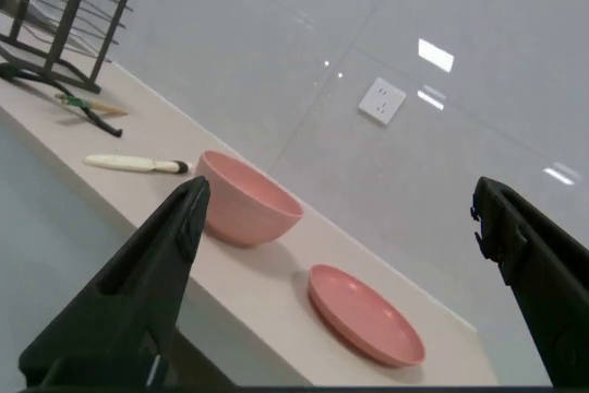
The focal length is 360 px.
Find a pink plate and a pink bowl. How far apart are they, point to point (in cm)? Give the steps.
Pink plate: pixel (355, 309), depth ≈ 46.8 cm
Pink bowl: pixel (254, 212), depth ≈ 37.1 cm
Difference in the image plane ≈ 17.5 cm
Depth difference = 46.8 - 37.1 = 9.7 cm
Total distance = √(difference in the image plane² + depth difference²) = √(17.5² + 9.7²) = 20.0 cm
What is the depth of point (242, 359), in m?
0.288
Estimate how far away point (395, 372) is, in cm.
37.6
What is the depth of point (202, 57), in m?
0.999
